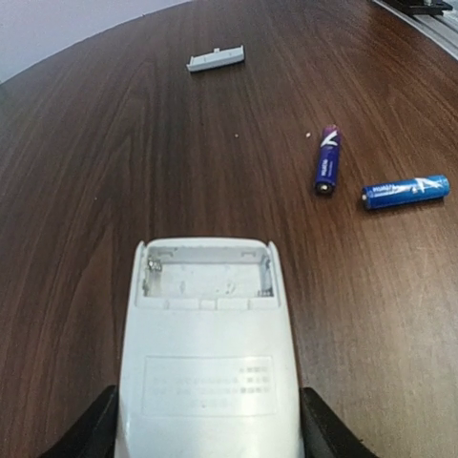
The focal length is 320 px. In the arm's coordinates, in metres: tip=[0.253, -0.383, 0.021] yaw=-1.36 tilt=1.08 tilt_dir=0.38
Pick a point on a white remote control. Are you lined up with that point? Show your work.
White remote control: at (206, 355)
Where the gripper would land if it went straight down: (210, 404)
Offset right in the image ≈ 0.003 m
Offset up in the image ≈ 0.014 m
Image right, in the arm's axes = (cos(yaw), sin(yaw)) = (cos(-1.36), sin(-1.36)) = (0.209, -0.978)
Image up, in the arm's axes = (-sin(yaw), cos(yaw)) = (0.978, 0.209)
Move = offset right * image right + offset up * image up = 0.003 * (0.209, -0.978) + 0.014 * (0.978, 0.209) = (0.014, 0.000) m
New position = tip + move = (0.253, -0.383) + (0.014, 0.000) = (0.267, -0.383) m
Length of the move = sqrt(0.014^2 + 0.000^2) = 0.014 m
Lined up (within 0.02 m)? 0.014 < 0.02, so yes
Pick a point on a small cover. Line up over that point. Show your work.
Small cover: at (216, 59)
Where the gripper would land if it went straight down: (210, 404)
Offset right in the image ≈ 0.003 m
Offset up in the image ≈ 0.265 m
Image right, in the arm's axes = (cos(yaw), sin(yaw)) = (cos(-1.36), sin(-1.36)) = (0.209, -0.978)
Image up, in the arm's axes = (-sin(yaw), cos(yaw)) = (0.978, 0.209)
Move = offset right * image right + offset up * image up = 0.003 * (0.209, -0.978) + 0.265 * (0.978, 0.209) = (0.260, 0.052) m
New position = tip + move = (0.253, -0.383) + (0.260, 0.052) = (0.513, -0.331) m
Length of the move = sqrt(0.260^2 + 0.052^2) = 0.265 m
Lined up before the move (within 0.02 m)? 0.265 >= 0.02, so no
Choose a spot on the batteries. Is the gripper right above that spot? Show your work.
Batteries: at (405, 191)
Where the gripper would land if it went straight down: (210, 404)
Offset right in the image ≈ 0.088 m
Offset up in the image ≈ 0.076 m
Image right, in the arm's axes = (cos(yaw), sin(yaw)) = (cos(-1.36), sin(-1.36)) = (0.209, -0.978)
Image up, in the arm's axes = (-sin(yaw), cos(yaw)) = (0.978, 0.209)
Move = offset right * image right + offset up * image up = 0.088 * (0.209, -0.978) + 0.076 * (0.978, 0.209) = (0.093, -0.070) m
New position = tip + move = (0.253, -0.383) + (0.093, -0.070) = (0.346, -0.453) m
Length of the move = sqrt(0.093^2 + (-0.070)^2) = 0.116 m
Lined up (within 0.02 m)? 0.116 >= 0.02, so no
